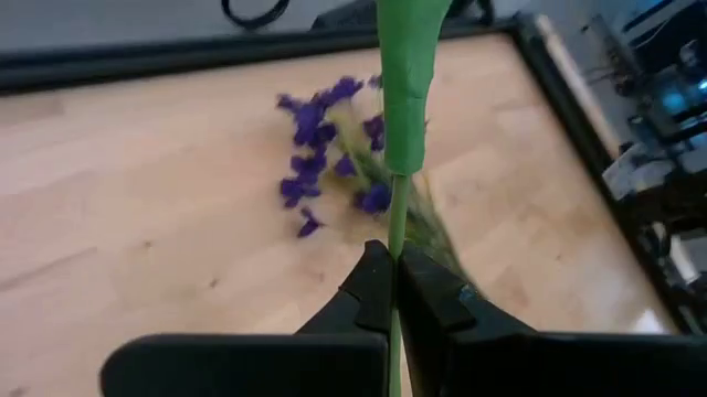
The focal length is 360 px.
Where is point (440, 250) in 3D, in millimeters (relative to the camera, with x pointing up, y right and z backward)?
(-49, 85, -362)

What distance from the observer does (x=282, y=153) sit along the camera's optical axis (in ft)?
1.036

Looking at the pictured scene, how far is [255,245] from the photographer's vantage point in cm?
27.8

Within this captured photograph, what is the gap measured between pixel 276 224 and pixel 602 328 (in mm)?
449

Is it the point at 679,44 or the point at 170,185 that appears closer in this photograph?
the point at 170,185

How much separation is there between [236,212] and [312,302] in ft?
0.305

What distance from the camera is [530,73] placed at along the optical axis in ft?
1.940

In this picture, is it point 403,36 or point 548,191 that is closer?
point 403,36

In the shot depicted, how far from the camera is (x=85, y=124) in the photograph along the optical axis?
24.5 cm

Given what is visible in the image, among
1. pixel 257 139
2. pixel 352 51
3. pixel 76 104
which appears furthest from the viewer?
pixel 352 51

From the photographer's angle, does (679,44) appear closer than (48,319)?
No

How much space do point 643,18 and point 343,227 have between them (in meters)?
4.222

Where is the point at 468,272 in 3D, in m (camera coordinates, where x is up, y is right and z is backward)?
(-0.075, 0.119, -0.379)

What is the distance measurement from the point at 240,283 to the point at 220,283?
0.046ft

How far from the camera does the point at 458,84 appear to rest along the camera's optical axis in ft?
1.581

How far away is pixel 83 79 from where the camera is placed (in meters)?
0.254

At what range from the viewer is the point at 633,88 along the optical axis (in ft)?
10.525

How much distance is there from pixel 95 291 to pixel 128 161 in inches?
3.56

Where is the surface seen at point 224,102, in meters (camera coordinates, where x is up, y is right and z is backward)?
(0.086, -0.112, -0.305)

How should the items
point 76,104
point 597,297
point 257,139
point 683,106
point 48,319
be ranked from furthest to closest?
point 683,106 → point 597,297 → point 257,139 → point 76,104 → point 48,319

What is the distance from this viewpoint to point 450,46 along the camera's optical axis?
0.501m

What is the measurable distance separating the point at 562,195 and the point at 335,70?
0.376 m

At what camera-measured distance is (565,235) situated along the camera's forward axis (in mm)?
490
